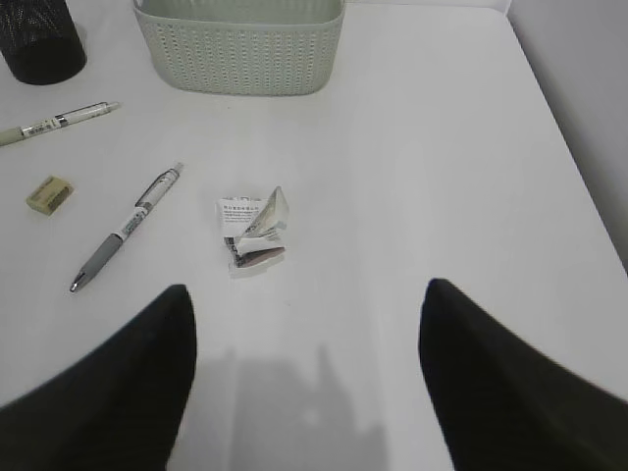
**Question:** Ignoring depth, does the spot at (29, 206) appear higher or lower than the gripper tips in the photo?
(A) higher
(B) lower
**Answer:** (A)

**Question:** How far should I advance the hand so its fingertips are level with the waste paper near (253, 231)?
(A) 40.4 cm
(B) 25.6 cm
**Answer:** (B)

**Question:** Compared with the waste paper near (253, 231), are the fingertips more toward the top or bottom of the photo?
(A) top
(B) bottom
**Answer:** (B)

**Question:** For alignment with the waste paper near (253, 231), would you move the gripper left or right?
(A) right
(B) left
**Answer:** (B)

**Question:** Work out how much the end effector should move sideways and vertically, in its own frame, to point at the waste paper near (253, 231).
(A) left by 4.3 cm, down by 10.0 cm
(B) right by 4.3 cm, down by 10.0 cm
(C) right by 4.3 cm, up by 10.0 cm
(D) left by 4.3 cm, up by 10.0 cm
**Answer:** (A)

